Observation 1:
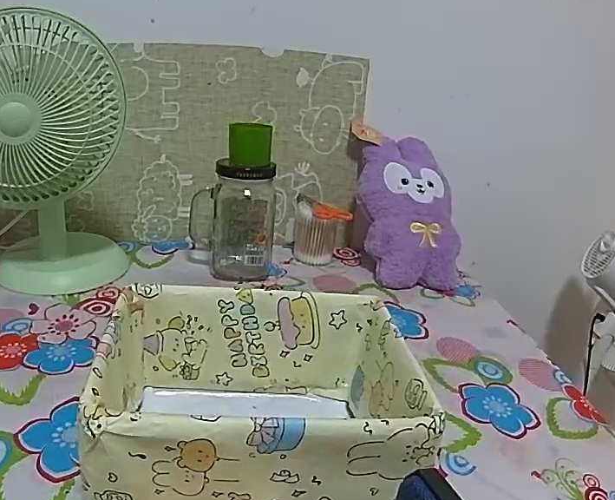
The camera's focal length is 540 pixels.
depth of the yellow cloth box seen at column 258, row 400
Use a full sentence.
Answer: The depth of the yellow cloth box seen at column 258, row 400 is 40.4 centimeters.
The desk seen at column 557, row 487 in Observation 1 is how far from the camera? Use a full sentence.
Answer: The camera is separated from the desk seen at column 557, row 487 in Observation 1 by 36.3 centimeters.
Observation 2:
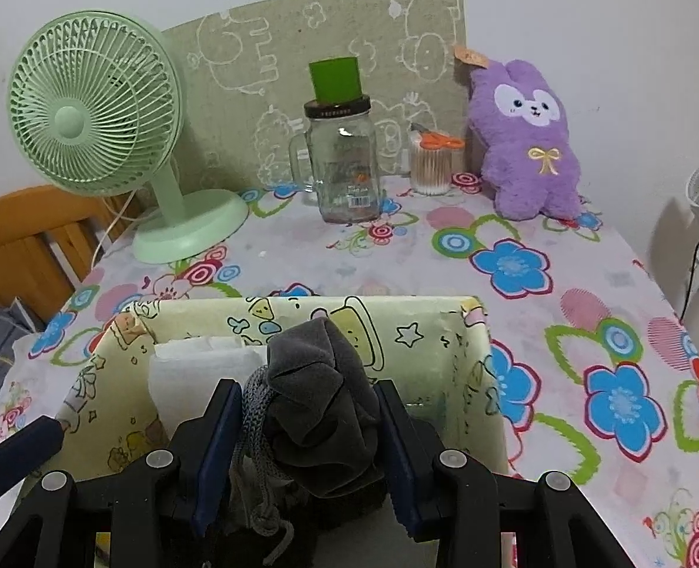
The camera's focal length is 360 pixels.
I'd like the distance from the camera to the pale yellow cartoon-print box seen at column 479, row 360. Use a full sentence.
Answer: By my estimate, the pale yellow cartoon-print box seen at column 479, row 360 is 13.7 centimeters from the camera.
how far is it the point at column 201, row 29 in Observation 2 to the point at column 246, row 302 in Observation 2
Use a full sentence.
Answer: distance from the point at column 201, row 29 in Observation 2 to the point at column 246, row 302 in Observation 2 is roughly 44.6 centimeters
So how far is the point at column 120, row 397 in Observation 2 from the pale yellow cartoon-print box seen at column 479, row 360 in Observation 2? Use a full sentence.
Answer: The distance of the point at column 120, row 397 in Observation 2 from the pale yellow cartoon-print box seen at column 479, row 360 in Observation 2 is about 18.3 centimeters.
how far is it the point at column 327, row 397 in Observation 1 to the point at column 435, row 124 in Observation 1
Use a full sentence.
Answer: Measured in 3D, the distance from the point at column 327, row 397 in Observation 1 to the point at column 435, row 124 in Observation 1 is 51.7 centimeters.
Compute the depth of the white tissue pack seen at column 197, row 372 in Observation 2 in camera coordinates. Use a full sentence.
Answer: Measured from the camera, the white tissue pack seen at column 197, row 372 in Observation 2 is 16.4 centimeters away.
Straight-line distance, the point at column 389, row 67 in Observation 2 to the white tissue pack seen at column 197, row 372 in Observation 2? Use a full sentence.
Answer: Taking depth into account, the point at column 389, row 67 in Observation 2 and the white tissue pack seen at column 197, row 372 in Observation 2 are 44.8 centimeters apart.
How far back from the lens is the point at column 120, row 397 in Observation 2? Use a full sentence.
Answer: The z-distance from the camera to the point at column 120, row 397 in Observation 2 is 16.4 centimeters.
